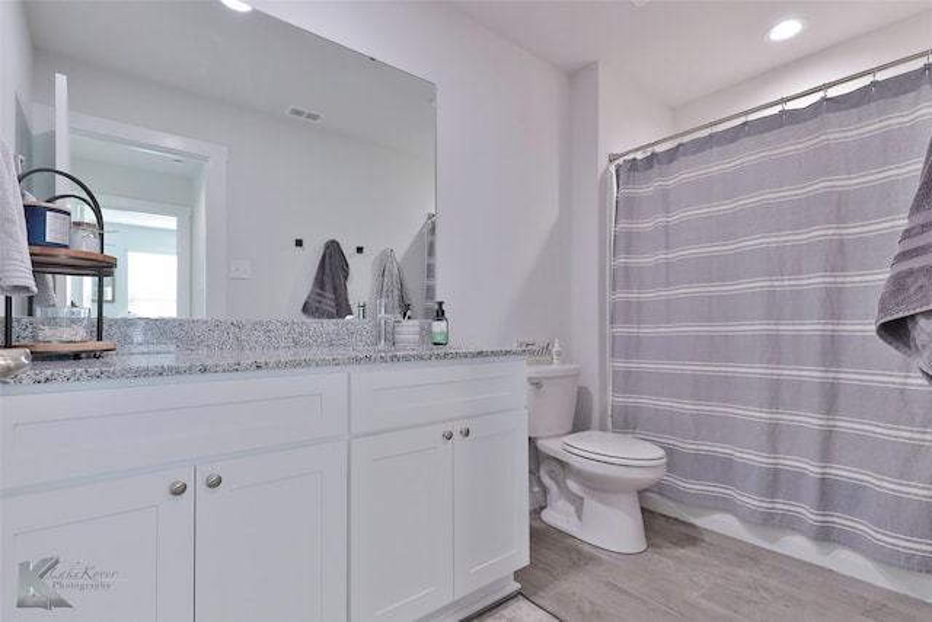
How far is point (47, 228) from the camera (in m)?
1.039
